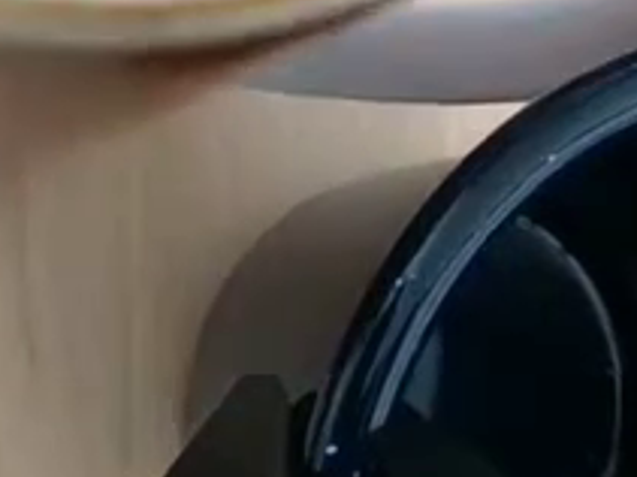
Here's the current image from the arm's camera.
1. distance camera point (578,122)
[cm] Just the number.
9.8
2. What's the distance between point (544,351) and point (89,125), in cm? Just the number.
19.1
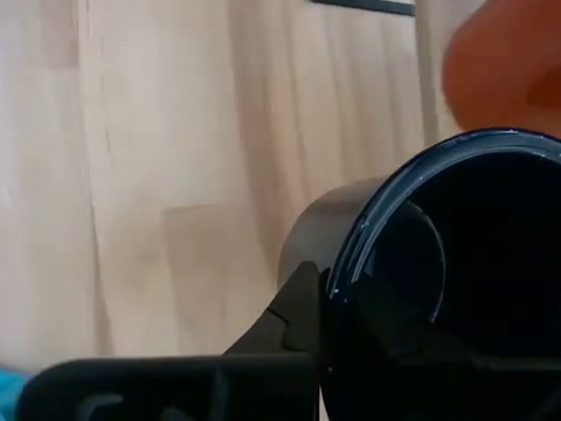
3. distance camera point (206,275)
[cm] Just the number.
29.4
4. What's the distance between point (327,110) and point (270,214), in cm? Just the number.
10.6
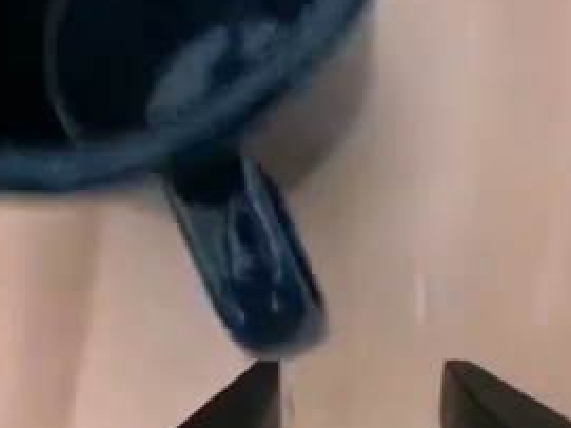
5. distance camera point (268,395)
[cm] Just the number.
9.0
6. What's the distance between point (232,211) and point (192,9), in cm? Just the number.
9.7
